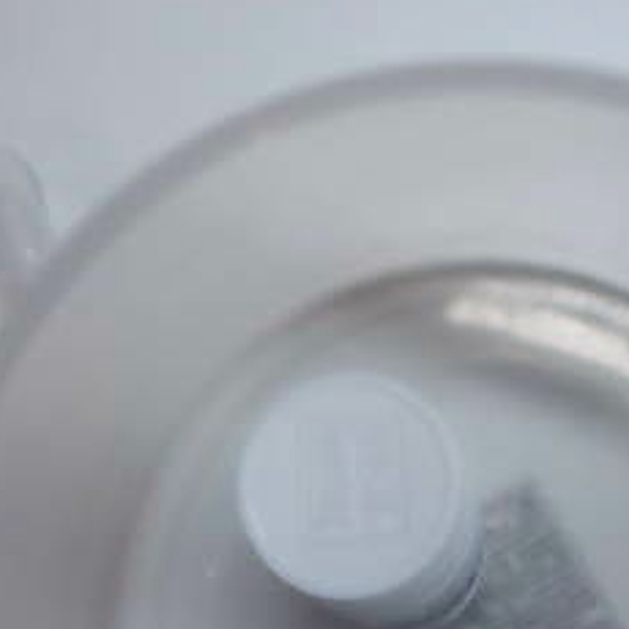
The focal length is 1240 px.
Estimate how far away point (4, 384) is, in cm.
25.4
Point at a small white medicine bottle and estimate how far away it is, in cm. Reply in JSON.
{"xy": [376, 510], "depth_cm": 17.0}
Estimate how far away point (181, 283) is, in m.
0.257
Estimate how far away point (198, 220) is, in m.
0.262
